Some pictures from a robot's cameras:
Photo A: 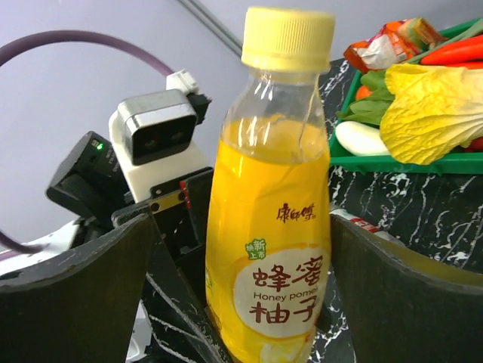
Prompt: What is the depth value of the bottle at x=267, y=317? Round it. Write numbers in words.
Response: thirteen centimetres

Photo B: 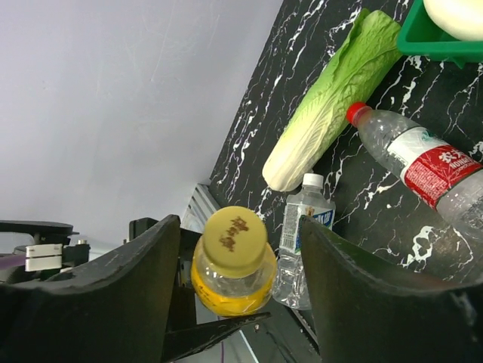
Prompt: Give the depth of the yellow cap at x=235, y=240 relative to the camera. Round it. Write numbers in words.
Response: fourteen centimetres

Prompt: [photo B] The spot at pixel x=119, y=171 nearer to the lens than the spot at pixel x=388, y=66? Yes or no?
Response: no

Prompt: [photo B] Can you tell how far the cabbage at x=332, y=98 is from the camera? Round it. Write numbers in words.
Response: forty-one centimetres

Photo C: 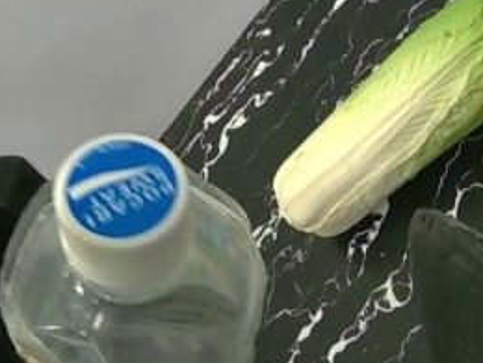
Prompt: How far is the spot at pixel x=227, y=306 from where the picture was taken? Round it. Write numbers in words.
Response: nineteen centimetres

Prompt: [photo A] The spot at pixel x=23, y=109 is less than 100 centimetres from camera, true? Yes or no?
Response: yes

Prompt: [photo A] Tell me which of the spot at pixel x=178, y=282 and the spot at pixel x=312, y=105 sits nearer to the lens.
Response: the spot at pixel x=312, y=105

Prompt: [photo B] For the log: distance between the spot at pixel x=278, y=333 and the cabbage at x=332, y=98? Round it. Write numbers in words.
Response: thirty-nine centimetres

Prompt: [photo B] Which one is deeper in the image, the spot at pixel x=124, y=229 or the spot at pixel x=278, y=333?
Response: the spot at pixel x=124, y=229

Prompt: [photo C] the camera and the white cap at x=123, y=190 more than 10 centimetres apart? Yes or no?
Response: yes

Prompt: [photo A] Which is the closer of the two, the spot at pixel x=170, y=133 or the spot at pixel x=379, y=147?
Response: the spot at pixel x=170, y=133

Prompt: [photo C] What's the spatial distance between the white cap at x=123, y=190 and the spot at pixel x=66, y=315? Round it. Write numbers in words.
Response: five centimetres

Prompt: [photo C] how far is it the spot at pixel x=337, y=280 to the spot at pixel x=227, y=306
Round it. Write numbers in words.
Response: thirty-eight centimetres

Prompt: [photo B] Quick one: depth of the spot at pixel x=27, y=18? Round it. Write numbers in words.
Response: fifty-four centimetres

